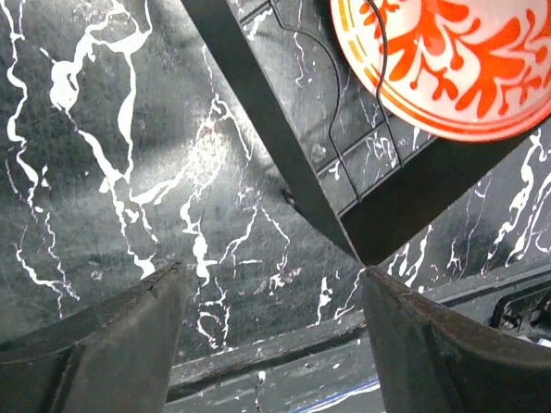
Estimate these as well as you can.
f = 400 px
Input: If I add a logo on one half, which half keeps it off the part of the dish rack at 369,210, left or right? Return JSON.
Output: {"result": "left"}
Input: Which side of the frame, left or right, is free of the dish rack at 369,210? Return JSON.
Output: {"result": "left"}
